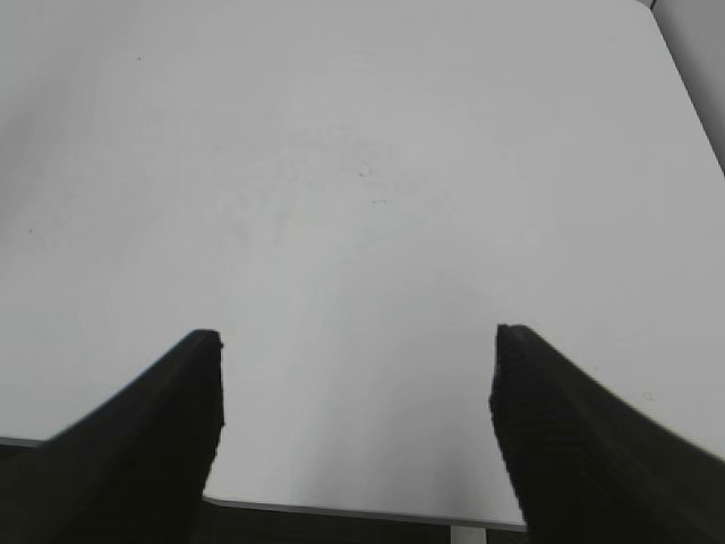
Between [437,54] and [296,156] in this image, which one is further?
[437,54]

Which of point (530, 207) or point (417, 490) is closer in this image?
point (417, 490)

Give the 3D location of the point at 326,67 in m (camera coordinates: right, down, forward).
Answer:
(-0.035, -0.167, 0.506)

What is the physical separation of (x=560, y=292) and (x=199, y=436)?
0.321m

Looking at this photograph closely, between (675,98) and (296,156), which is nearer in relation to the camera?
(296,156)

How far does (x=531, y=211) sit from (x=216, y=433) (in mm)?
350

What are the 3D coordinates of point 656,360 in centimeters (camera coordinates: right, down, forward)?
(18.4, 6.9, 35.4)

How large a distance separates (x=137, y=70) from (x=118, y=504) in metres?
0.489

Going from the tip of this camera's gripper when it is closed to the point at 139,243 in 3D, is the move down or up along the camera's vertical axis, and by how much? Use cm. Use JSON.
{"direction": "up", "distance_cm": 3.1}

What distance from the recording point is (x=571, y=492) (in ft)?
0.276

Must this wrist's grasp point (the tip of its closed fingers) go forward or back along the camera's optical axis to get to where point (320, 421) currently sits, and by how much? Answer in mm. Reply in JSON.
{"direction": "forward", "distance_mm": 202}

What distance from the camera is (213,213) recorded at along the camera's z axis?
1.334 feet

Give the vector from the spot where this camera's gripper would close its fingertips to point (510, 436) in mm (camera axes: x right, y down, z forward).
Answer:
(30, 11, -10)

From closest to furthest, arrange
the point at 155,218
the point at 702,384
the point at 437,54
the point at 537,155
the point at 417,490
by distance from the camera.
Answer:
the point at 417,490, the point at 702,384, the point at 155,218, the point at 537,155, the point at 437,54

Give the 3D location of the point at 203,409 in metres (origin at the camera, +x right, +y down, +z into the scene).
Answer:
(-0.031, 0.030, 0.106)

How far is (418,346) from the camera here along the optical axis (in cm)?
35.4

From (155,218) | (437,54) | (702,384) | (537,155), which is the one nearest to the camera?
(702,384)

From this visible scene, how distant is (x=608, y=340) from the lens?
14.21 inches

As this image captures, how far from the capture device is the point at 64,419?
31.6cm

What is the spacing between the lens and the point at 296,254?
0.389 metres

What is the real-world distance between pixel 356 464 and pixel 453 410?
0.065 meters

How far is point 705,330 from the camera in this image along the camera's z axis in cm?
36.9

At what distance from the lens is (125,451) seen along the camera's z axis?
7.5cm

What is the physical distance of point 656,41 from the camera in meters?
0.554

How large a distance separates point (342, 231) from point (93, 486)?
339 millimetres

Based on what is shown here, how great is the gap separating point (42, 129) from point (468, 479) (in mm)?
407

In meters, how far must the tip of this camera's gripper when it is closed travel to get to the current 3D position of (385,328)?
0.240
